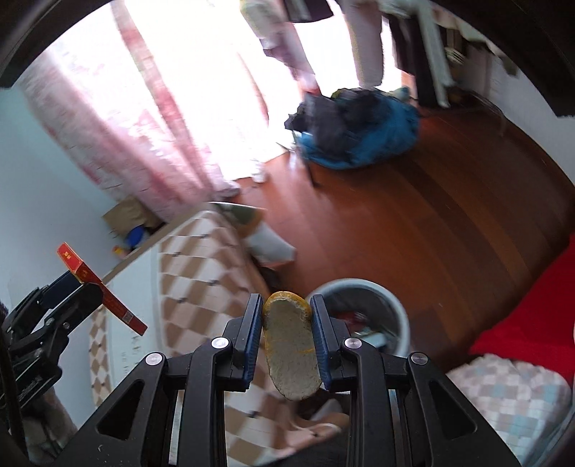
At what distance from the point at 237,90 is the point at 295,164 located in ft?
1.680

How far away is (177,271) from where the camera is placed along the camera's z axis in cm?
43.2

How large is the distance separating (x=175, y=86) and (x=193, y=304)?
841 mm

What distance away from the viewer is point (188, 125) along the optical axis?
0.800m

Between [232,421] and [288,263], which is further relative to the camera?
[288,263]

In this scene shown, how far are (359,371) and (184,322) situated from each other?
1.253 feet

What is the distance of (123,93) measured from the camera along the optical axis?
1.833 feet

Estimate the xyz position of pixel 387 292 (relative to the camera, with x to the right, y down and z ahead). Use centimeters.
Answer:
(21.6, 10.0, 42.7)

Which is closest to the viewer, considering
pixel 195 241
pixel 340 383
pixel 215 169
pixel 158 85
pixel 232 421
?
pixel 340 383

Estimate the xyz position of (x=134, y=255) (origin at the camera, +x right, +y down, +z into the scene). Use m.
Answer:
(-0.430, 0.031, 0.529)

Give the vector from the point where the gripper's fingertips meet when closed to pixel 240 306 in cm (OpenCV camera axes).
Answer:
(-8.3, 7.5, 26.0)

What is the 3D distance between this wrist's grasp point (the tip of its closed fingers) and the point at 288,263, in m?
0.741

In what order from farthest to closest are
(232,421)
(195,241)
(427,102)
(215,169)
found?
(215,169)
(427,102)
(195,241)
(232,421)

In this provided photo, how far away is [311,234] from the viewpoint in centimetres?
90.0

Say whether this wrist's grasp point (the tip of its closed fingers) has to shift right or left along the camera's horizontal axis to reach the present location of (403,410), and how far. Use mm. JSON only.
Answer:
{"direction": "right", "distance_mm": 40}

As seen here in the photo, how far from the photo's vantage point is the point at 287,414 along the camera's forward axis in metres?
0.303

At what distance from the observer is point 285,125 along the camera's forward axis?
102.1 cm

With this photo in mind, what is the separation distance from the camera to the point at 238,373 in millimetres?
67

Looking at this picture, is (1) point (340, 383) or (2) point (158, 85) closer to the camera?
(1) point (340, 383)

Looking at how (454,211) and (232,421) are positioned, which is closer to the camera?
(232,421)

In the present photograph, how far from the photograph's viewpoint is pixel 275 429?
0.249 metres

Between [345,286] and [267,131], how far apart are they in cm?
91.6

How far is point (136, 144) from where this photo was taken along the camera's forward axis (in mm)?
728

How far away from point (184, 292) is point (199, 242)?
0.112 m

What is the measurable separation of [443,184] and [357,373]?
3.436ft

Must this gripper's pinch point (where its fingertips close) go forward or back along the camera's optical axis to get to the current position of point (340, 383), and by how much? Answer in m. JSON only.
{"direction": "back", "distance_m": 0.064}

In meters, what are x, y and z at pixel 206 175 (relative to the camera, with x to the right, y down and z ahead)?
(-0.393, -0.349, 1.023)
